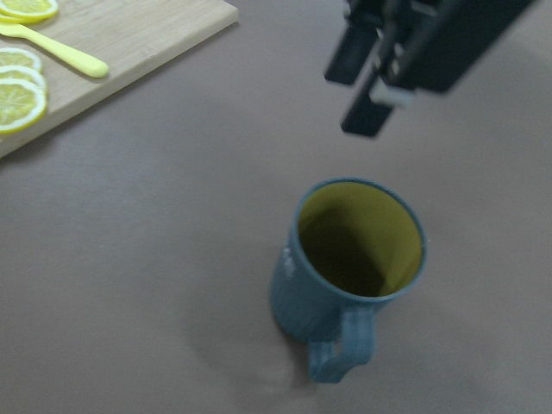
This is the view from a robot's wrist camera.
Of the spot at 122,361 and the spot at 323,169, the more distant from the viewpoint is the spot at 323,169.
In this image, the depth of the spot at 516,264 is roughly 36.4 cm.
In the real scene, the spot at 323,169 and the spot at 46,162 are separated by 24.4 cm, point to point.
